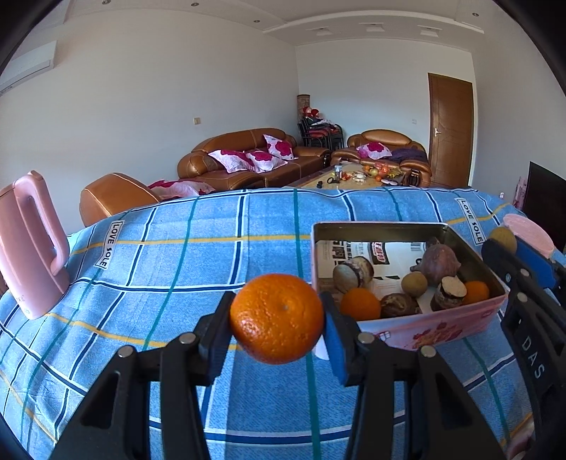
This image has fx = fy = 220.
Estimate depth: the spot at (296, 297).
9.6 centimetres.
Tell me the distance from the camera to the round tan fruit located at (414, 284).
18.9 centimetres.
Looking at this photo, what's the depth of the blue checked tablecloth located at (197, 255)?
28.1 centimetres.
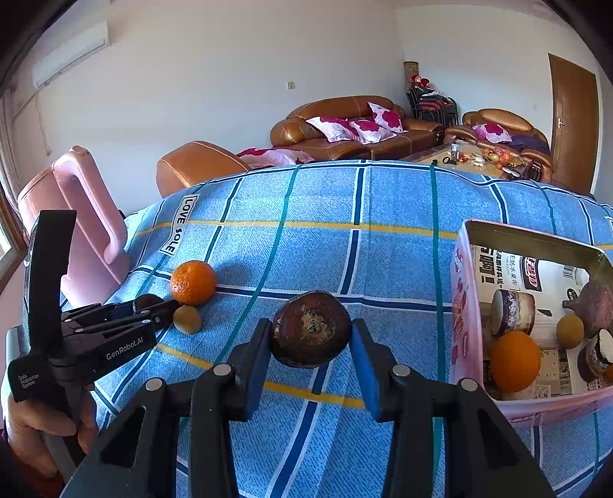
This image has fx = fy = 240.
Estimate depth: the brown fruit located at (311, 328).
10.5 centimetres.
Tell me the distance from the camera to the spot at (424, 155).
142.4 centimetres.
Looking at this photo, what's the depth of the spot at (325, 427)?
11.2 centimetres.
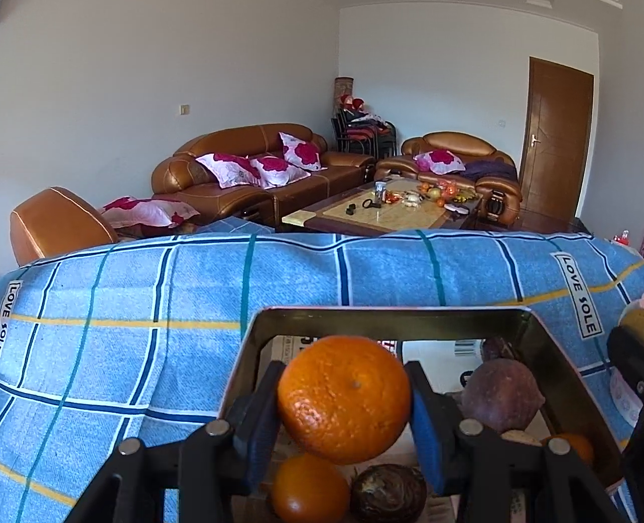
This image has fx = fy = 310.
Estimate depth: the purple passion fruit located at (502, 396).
12.9 centimetres.
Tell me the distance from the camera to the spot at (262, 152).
271.9 centimetres.
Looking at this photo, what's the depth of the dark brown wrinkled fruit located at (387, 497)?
10.4 centimetres.
